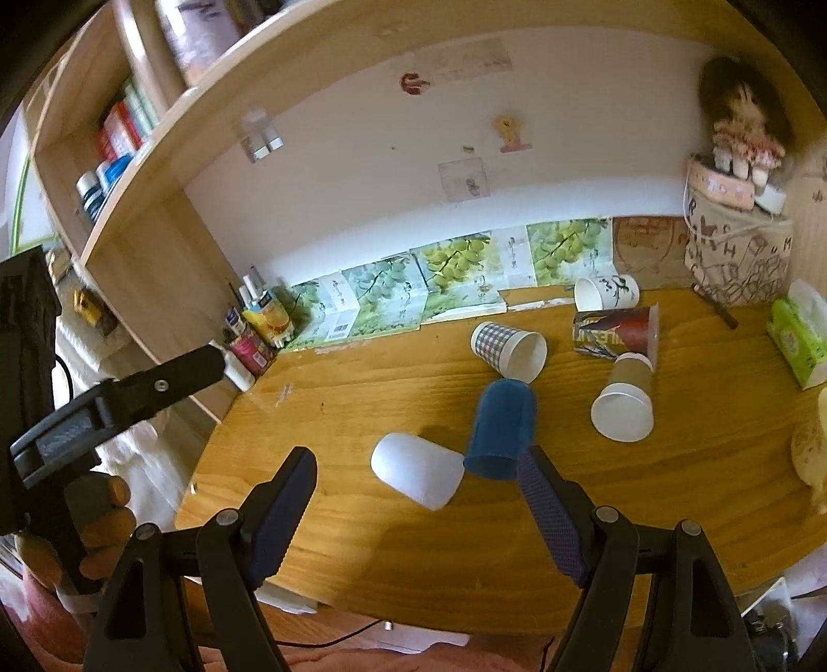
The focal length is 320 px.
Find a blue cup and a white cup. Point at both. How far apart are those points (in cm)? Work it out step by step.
Blue cup: at (506, 409), depth ≈ 31.5 cm
White cup: at (610, 292), depth ≈ 37.1 cm
Gap in the image plane ≈ 22.4 cm
Depth gap = 37.1 - 31.5 = 5.6 cm
Total distance = sqrt(gap in the image plane^2 + depth gap^2) = sqrt(22.4^2 + 5.6^2) = 23.1 cm
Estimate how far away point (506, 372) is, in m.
0.36
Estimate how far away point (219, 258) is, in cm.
59.5
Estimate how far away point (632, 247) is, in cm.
44.8
